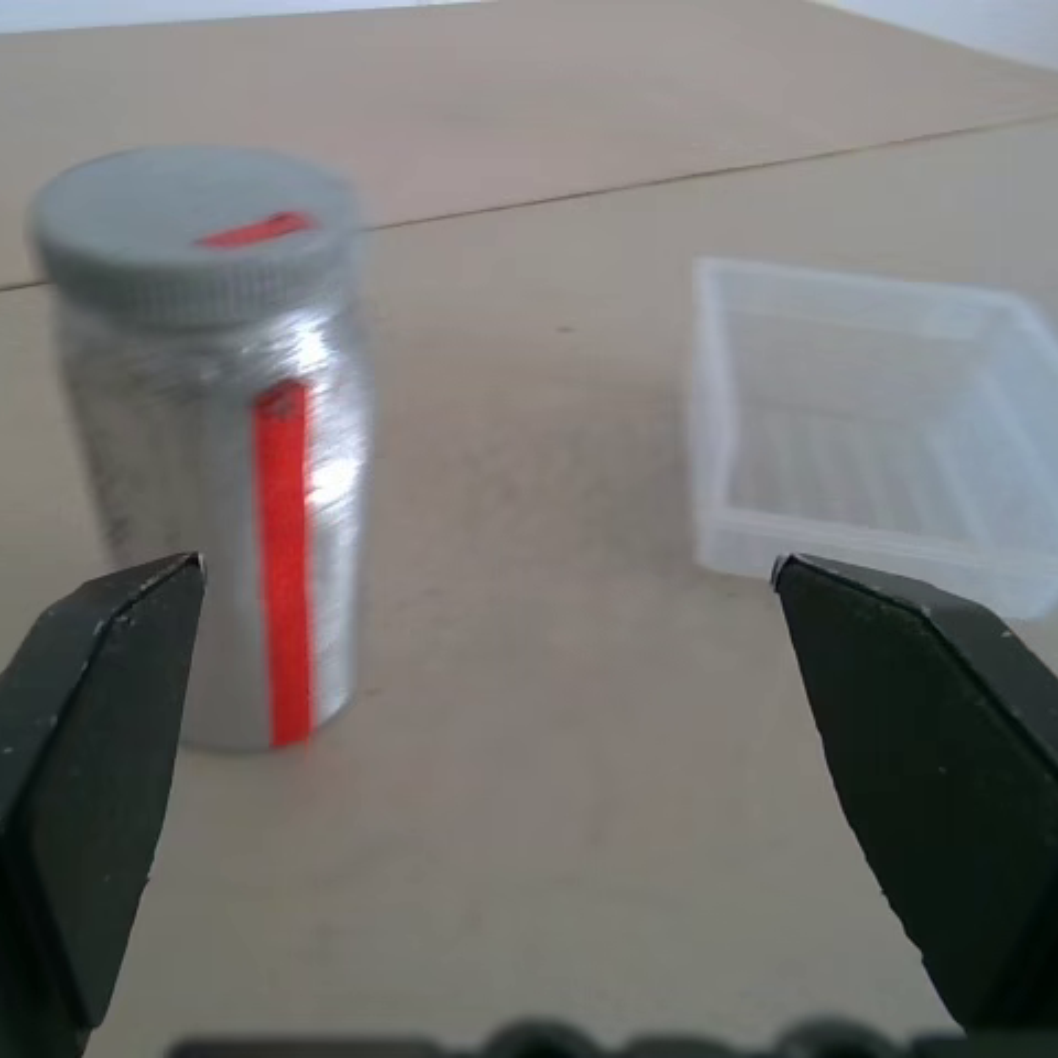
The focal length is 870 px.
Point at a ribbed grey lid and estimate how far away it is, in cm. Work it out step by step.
Position in the image: (162, 236)
Edge pixels: (31, 236), (355, 236)
Apparent size = 355 − 31 = 324 px
Actual size ≈ 4.6 cm
Distance from the camera = focal length × actual size ÷ apparent size = 870 × 4.6 ÷ 324 = 12.4 cm
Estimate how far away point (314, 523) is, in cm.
15.0
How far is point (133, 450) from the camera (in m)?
0.134
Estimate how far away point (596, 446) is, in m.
0.270
